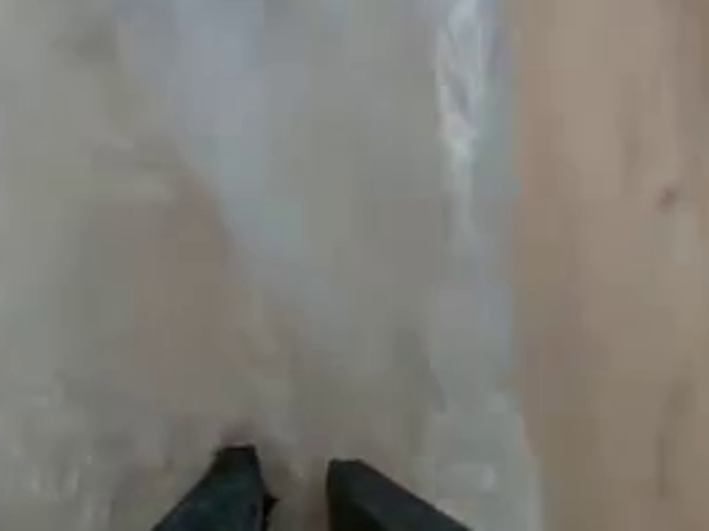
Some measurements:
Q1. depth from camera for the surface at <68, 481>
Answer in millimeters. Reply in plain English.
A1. Looking through the camera, the surface at <68, 481> is about 98 millimeters away.

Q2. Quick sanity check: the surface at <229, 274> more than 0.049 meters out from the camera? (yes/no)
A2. Yes.

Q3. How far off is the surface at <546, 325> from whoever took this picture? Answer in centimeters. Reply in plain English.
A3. Along the camera's viewing axis, the surface at <546, 325> is 12.3 centimeters out.

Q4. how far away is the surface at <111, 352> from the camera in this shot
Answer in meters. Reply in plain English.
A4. The estimated depth of the surface at <111, 352> from the camera is 0.104 meters.

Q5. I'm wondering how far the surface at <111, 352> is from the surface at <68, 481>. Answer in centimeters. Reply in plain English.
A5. Taking depth into account, the surface at <68, 481> and the surface at <111, 352> are 1.7 centimeters apart.

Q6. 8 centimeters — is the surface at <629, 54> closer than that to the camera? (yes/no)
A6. No.

